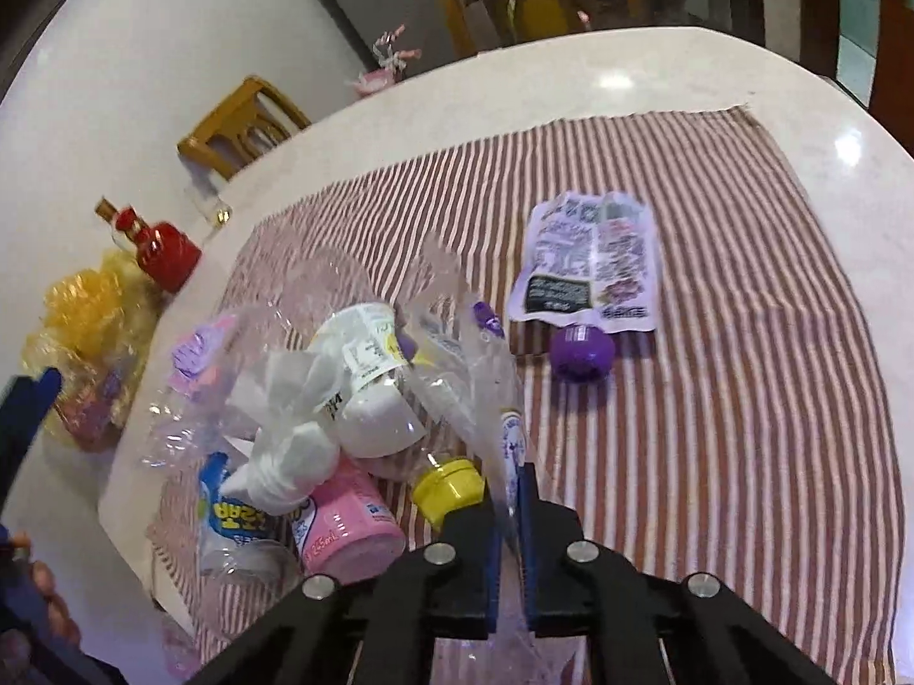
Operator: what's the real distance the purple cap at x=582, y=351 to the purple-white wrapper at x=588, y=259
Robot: 5.9 cm.
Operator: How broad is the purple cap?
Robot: 3.2 cm.
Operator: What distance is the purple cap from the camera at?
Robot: 18.0 cm.
